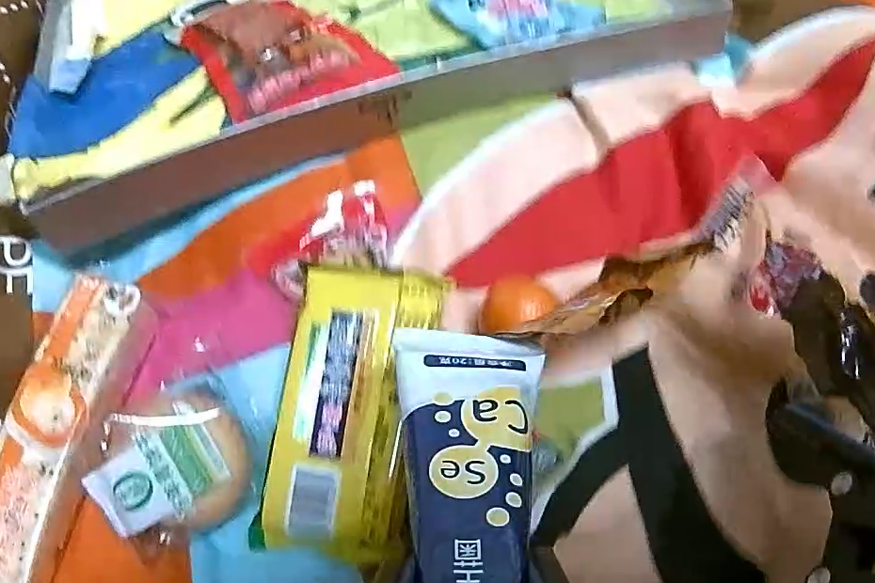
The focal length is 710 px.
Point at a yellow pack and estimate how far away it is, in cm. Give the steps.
Position in the image: (335, 484)
Opposite edges: (328, 552), (374, 270)
Span in the image = √((374 - 328)² + (552 - 270)²) = 286 px
Actual span ≈ 10.0 cm
Distance from the camera = focal length × actual span / span in the image = 710 × 10.0 / 286 = 24.8 cm
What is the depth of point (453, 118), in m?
0.299
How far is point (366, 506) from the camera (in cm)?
23.2
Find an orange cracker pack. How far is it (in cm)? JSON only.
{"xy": [85, 365], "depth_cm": 22.7}
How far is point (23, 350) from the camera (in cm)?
26.8
